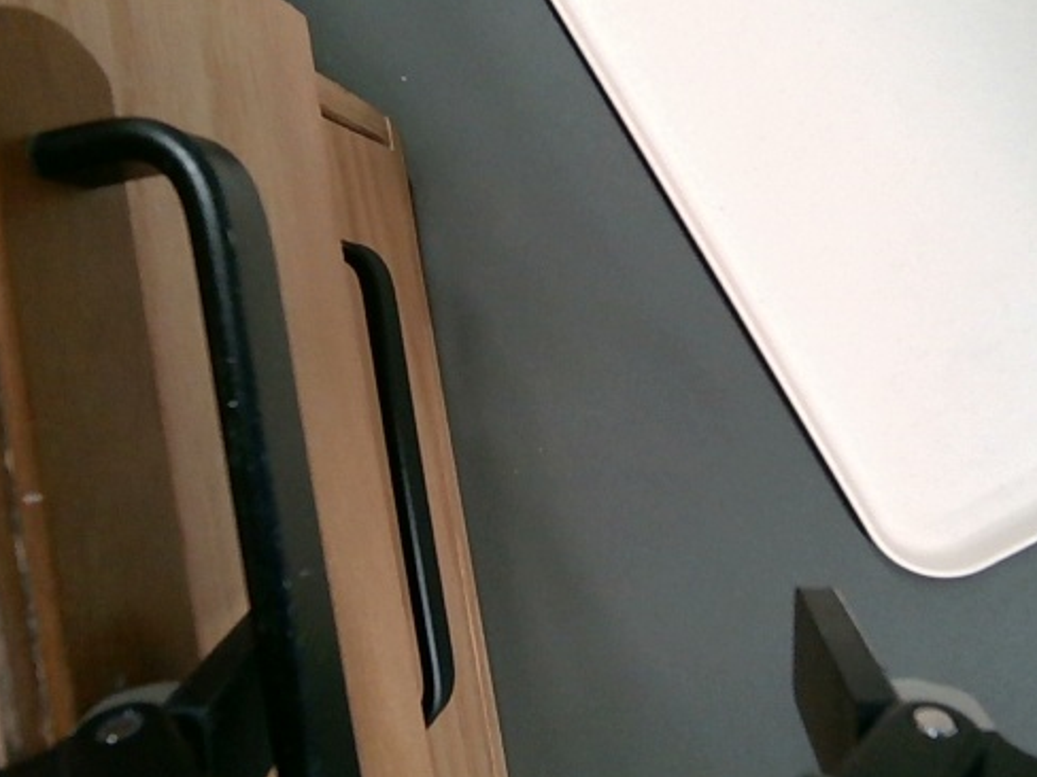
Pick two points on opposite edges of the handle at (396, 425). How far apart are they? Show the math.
Actual span: about 15.3 cm
Opposite edges: (365, 247), (445, 705)
Span in the image = sqrt((445 - 365)^2 + (705 - 247)^2) = 465 px
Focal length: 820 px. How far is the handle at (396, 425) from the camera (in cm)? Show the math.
Depth = focal length * actual span / span in the image = 820 * 15.3 / 465 = 27.0 cm
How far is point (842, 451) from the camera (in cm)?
37.5
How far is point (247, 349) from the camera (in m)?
0.124
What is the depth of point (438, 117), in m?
0.404
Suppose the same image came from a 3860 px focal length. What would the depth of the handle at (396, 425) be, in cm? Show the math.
Depth = focal length * actual span / span in the image = 3860 * 15.3 / 465 = 127.0 cm
